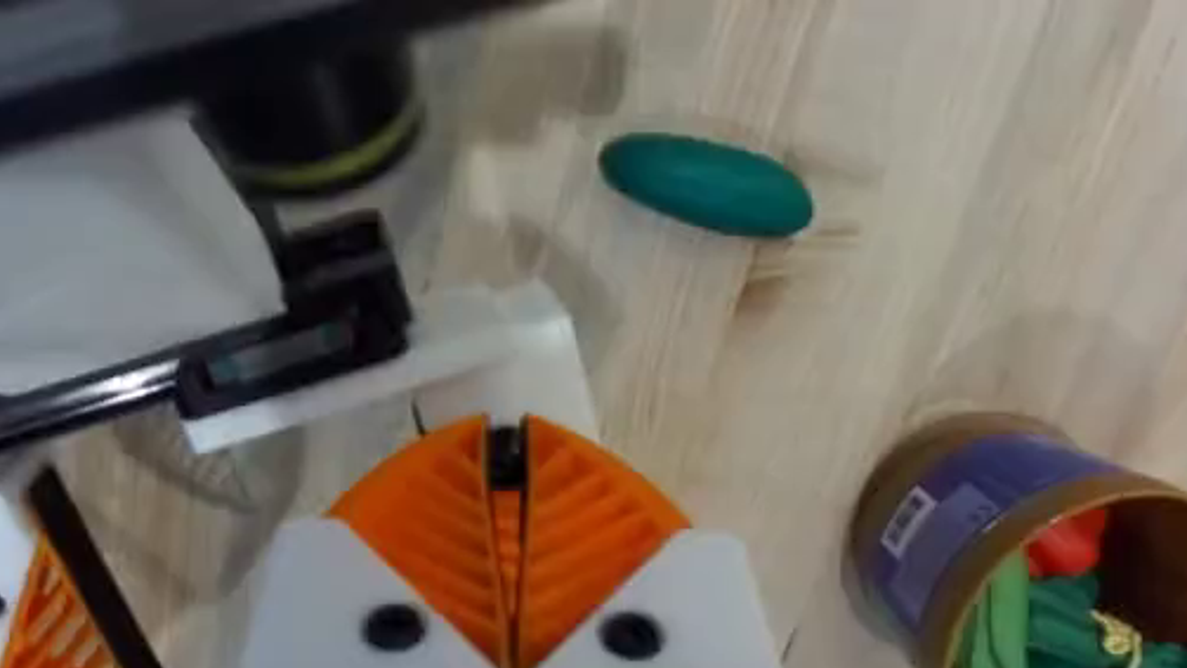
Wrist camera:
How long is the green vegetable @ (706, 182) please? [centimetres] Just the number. 9.1
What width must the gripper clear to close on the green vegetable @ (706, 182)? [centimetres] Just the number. 3.2
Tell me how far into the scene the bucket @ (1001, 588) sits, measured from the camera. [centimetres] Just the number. 35.9
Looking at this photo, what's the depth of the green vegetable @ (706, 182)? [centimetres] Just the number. 33.7
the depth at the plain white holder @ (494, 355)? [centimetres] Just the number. 19.1
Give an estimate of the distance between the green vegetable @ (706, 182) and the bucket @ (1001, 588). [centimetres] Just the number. 20.9
